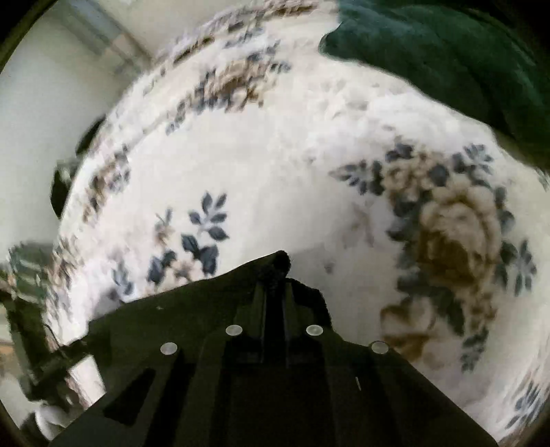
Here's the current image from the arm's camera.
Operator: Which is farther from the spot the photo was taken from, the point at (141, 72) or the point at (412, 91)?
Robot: The point at (141, 72).
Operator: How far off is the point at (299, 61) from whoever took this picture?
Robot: 13.8 cm.
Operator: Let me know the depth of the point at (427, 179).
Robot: 9.0 cm.
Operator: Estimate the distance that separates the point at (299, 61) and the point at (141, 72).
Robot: 40.1 cm.
